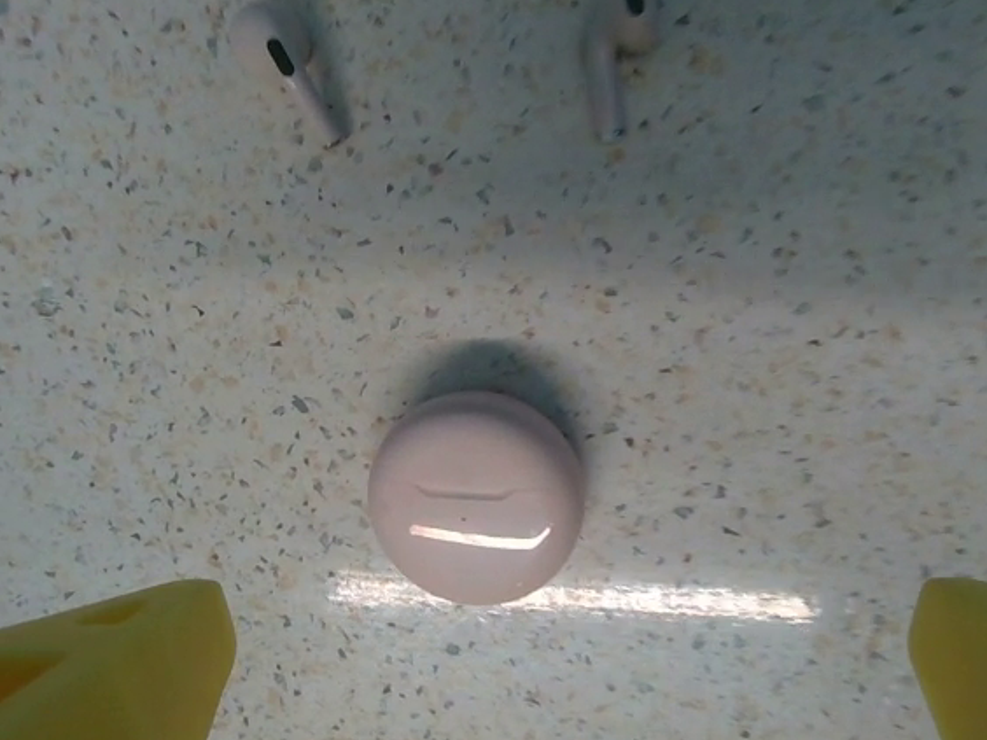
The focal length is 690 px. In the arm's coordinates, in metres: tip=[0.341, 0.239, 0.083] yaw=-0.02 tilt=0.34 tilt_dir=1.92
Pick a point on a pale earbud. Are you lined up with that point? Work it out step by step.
Pale earbud: at (623, 13)
Spot straight below the gripper: (606, 465)
Error right in the image ≈ 0.005 m
Error up in the image ≈ 0.095 m
Image right, in the arm's axes = (cos(yaw), sin(yaw)) = (cos(-0.02), sin(-0.02)) = (1.000, -0.020)
Image up, in the arm's axes = (-sin(yaw), cos(yaw)) = (0.020, 1.000)
Move = error right × image right + error up × image up = 0.005 × (1.000, -0.020) + 0.095 × (0.020, 1.000) = (0.007, 0.095) m
Goal = tip + move = (0.341, 0.239) + (0.007, 0.095) = (0.348, 0.334) m
Distance to move = √(0.007² + 0.095²) = 0.095 m
Lined up (within 0.02 m)? 0.095 ≥ 0.02, so no
